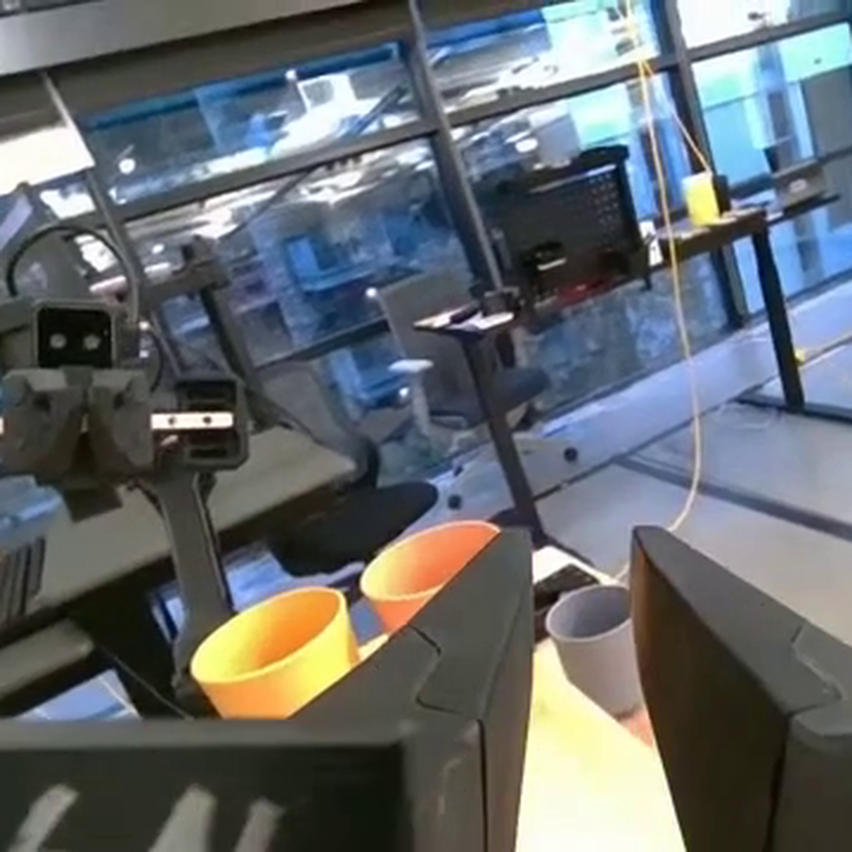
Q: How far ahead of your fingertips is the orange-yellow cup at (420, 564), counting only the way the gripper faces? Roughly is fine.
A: about 31 cm
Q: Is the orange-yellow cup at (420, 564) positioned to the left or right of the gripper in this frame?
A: left
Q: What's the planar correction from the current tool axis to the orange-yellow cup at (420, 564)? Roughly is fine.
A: left 7 cm, down 19 cm
